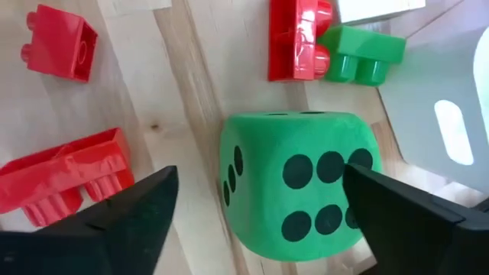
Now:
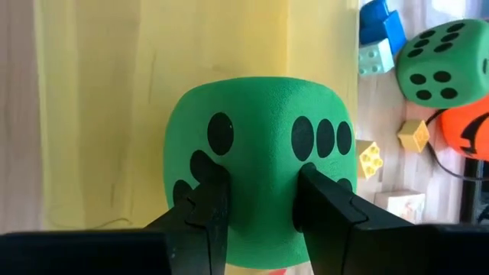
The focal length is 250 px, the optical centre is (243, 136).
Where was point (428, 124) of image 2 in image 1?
out of view
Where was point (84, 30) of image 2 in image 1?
out of view
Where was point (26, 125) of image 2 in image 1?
out of view
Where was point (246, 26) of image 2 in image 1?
out of view
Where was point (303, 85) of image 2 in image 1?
moved
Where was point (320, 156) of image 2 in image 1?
moved
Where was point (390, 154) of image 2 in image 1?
out of view
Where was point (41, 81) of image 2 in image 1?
out of view
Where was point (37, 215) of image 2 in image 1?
out of view
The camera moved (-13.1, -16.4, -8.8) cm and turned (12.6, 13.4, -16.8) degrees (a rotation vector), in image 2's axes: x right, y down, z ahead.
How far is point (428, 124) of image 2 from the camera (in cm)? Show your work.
In image 1: out of view, so can't triangulate
Estimated depth ≈ 37.4 cm
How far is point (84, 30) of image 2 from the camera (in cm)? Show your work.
In image 1: out of view, so can't triangulate
Estimated depth ≈ 14.8 cm
